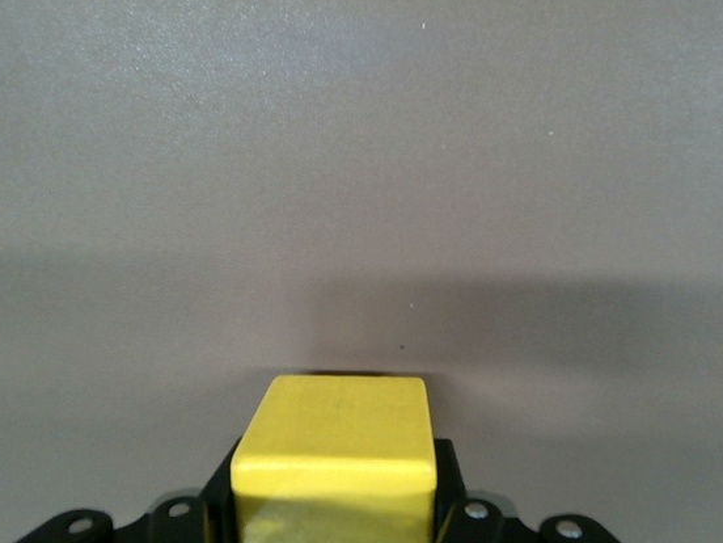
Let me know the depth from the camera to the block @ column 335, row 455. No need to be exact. 120 millimetres
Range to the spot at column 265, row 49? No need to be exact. 161 millimetres
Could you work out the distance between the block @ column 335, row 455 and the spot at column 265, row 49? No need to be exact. 123 millimetres
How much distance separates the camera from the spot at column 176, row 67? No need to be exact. 164 millimetres
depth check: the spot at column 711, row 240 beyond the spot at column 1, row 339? no
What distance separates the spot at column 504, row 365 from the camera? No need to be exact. 172 millimetres
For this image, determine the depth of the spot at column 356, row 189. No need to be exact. 166 millimetres
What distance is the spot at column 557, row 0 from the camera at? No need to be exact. 152 millimetres
